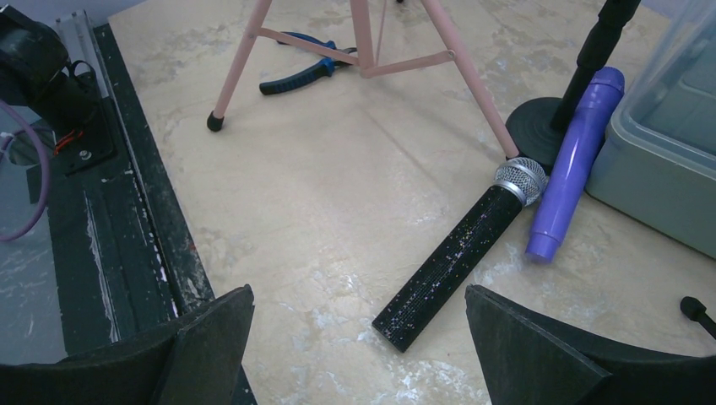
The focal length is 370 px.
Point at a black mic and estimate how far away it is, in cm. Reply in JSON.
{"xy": [401, 321], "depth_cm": 31.9}
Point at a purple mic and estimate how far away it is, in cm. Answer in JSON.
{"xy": [583, 141], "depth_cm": 37.0}
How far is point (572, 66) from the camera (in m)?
0.487
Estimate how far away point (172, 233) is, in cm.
43.0
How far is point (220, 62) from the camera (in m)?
0.574
